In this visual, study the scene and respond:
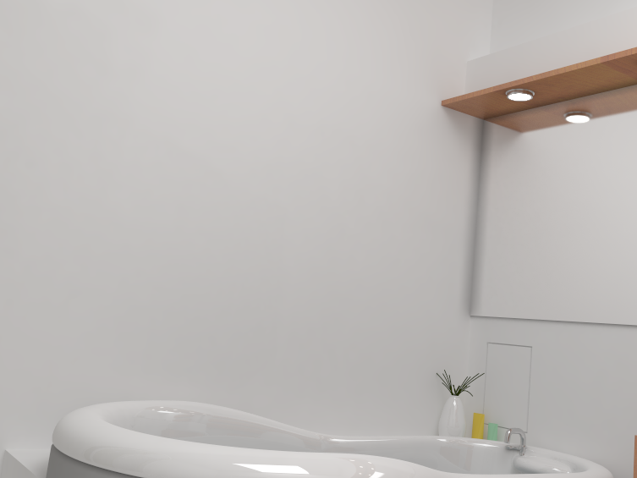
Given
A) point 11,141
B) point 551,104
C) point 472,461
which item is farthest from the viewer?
point 551,104

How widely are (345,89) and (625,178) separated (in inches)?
43.5

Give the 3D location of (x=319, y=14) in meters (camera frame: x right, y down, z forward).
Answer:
(0.00, -0.87, 2.89)

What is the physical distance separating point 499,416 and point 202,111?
170 centimetres

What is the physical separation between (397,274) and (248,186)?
2.48 ft

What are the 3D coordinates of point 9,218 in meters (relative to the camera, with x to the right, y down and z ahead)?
(-0.91, -0.06, 2.23)

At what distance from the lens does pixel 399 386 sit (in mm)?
3035

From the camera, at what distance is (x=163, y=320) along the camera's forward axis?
2486mm

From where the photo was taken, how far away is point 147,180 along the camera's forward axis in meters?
2.47

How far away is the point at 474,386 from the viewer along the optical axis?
321 cm

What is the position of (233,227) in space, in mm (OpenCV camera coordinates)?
(-300, -42, 2641)

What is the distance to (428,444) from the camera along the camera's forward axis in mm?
2795

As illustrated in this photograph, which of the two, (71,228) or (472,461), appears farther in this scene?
(472,461)

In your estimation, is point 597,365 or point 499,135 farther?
point 499,135

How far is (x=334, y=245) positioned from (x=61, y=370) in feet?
3.58

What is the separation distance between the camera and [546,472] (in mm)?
2607

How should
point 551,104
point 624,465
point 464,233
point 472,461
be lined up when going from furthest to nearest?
point 464,233 → point 551,104 → point 472,461 → point 624,465

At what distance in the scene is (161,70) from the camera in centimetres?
251

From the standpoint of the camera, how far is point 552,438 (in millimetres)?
2841

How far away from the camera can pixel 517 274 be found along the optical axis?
308 cm

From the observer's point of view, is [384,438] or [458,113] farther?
[458,113]

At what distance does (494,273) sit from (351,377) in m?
0.79

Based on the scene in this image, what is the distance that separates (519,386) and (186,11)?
1913 mm
